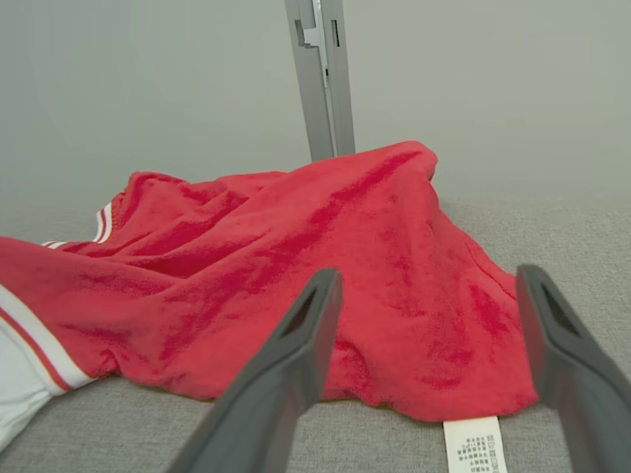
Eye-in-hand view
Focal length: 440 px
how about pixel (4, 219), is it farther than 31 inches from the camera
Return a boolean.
false
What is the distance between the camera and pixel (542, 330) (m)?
Looks like 0.079 metres.
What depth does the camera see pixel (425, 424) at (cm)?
Approximately 20.1 centimetres.
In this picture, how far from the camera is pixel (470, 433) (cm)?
Looks like 18.9 centimetres.
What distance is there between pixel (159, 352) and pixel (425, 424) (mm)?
roughly 145 millimetres
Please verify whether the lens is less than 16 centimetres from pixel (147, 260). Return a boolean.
false
